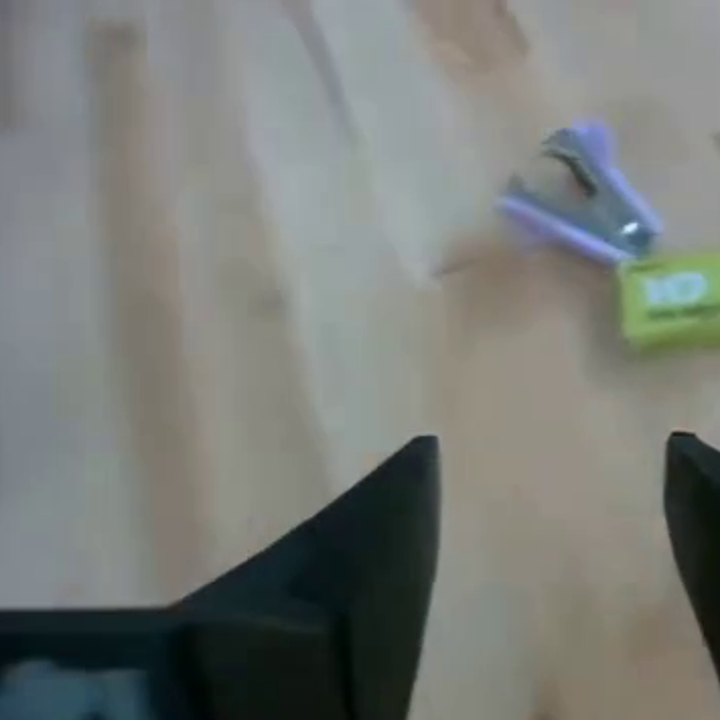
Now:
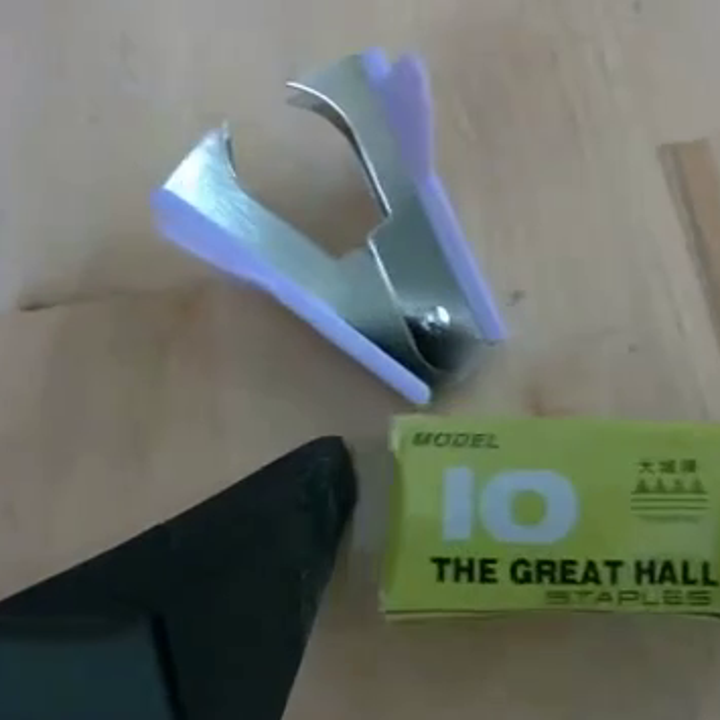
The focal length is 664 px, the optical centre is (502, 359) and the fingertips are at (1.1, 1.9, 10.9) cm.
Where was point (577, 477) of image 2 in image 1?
[705, 273]
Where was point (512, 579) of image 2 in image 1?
[682, 316]
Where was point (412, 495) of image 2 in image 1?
[631, 292]
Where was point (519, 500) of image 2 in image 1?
[680, 286]
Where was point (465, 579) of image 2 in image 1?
[662, 319]
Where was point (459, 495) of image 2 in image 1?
[652, 288]
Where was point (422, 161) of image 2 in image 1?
[608, 164]
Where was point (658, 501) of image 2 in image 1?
out of view
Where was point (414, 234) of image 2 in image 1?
[610, 194]
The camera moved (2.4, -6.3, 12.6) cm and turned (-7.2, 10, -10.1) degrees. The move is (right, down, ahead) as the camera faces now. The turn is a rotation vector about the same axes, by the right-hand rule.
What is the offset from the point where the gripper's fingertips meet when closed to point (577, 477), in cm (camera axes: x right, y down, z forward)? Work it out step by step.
Same point in image 1: (705, 273)
Lens distortion: small
Without the rotation = (705, 273) rotated by (7.2, -10, 10.1) degrees = (606, 218)
Parallax in y = 218 - 477 = -259 px
Pixels from centre = 218 - 359 = -141 px
Depth = (focal length * move down - pixels from centre * move ahead) / parallax = (664 * (-6.3) - (-141) * 12.6) / (-259) = (-4183.2 - (-1776.6)) / (-259) = -2406.6 / (-259) = 9.3 cm
Right of the camera = (x - centre x) * depth / focal length = (577 - 502) * 9.3 / 664 = 1.1 cm
Down from the camera = (y - centre y) * depth / focal length = (477 - 359) * 9.3 / 664 = 1.7 cm
From the fingertips = (right, down, depth) - fingertips = (1.1, 1.7, 9.3) - (1.1, 1.9, 10.9) = (0.0, -0.2, -1.6) cm
Between the fingers? yes
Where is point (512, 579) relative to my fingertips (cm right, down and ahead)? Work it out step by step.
Same point in image 1: (682, 316)
Lens distortion: small
Without the rotation = (682, 316) rotated by (7.2, -10, 10.1) degrees = (576, 256)
Parallax in y = 256 - 579 = -323 px
Pixels from centre = 256 - 359 = -103 px
Depth = (focal length * move down - pixels from centre * move ahead) / parallax = (664 * (-6.3) - (-103) * 12.6) / (-323) = (-4183.2 - (-1297.8)) / (-323) = -2885.4 / (-323) = 8.9 cm
Right of the camera = (x - centre x) * depth / focal length = (512 - 502) * 8.9 / 664 = 0.1 cm
Down from the camera = (y - centre y) * depth / focal length = (579 - 359) * 8.9 / 664 = 2.9 cm
From the fingertips = (right, down, depth) - fingertips = (0.1, 2.9, 8.9) - (1.1, 1.9, 10.9) = (-1.0, 1.0, -2.0) cm
Between the fingers? yes
